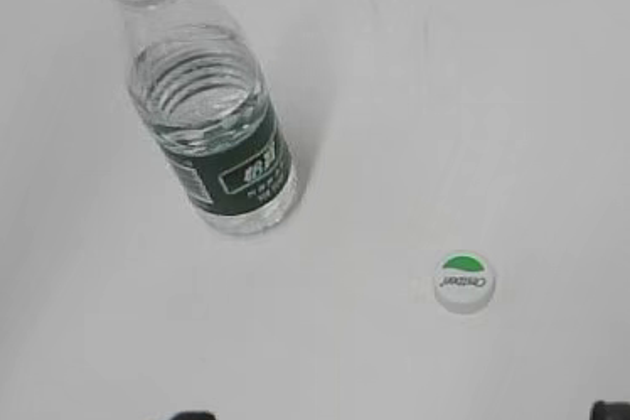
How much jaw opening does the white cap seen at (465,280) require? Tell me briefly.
Around 3.0 centimeters, I'd say.
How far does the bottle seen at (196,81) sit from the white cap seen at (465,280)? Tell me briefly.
roughly 16.0 centimeters
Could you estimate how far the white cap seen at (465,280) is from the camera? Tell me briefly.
Somewhere near 42.1 centimeters.
